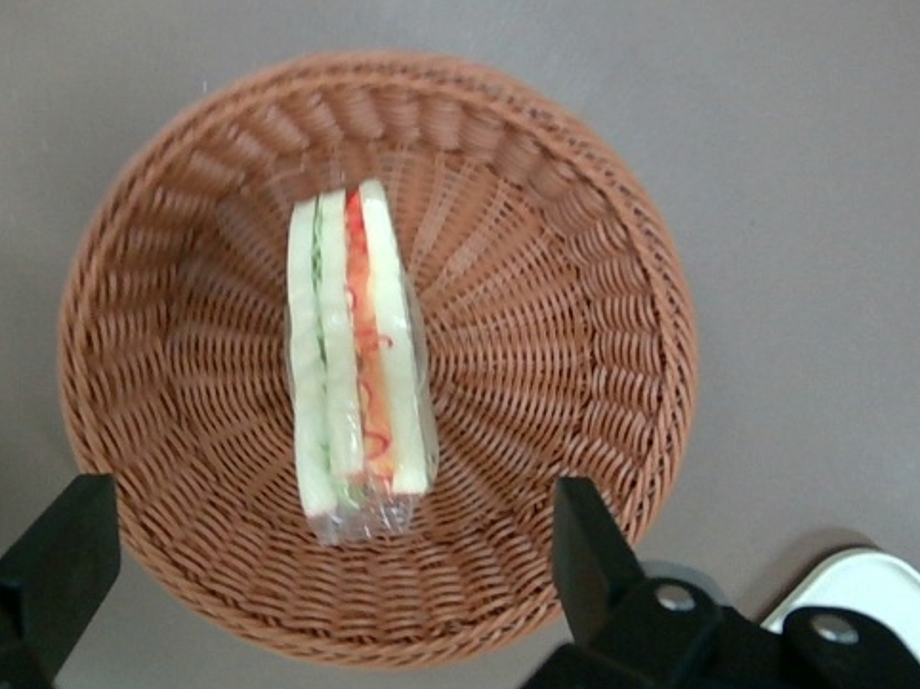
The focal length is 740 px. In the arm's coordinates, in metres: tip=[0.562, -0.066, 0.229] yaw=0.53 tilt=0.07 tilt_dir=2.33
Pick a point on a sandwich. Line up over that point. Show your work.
Sandwich: at (355, 361)
Going straight down, the gripper lands at: (368, 350)
Offset right in the picture ≈ -0.005 m
Offset up in the picture ≈ -0.004 m
Picture right, in the arm's axes = (cos(yaw), sin(yaw)) = (cos(0.53), sin(0.53)) = (0.863, 0.506)
Picture up, in the arm's axes = (-sin(yaw), cos(yaw)) = (-0.506, 0.863)
Move = offset right × picture right + offset up × picture up = -0.005 × (0.863, 0.506) + (-0.004) × (-0.506, 0.863) = (-0.002, -0.006) m
New position = tip + move = (0.562, -0.066) + (-0.002, -0.006) = (0.560, -0.072) m
Length of the move = √((-0.002)² + (-0.006)²) = 0.006 m
Lined up before moving (within 0.02 m)? 0.006 < 0.02, so yes
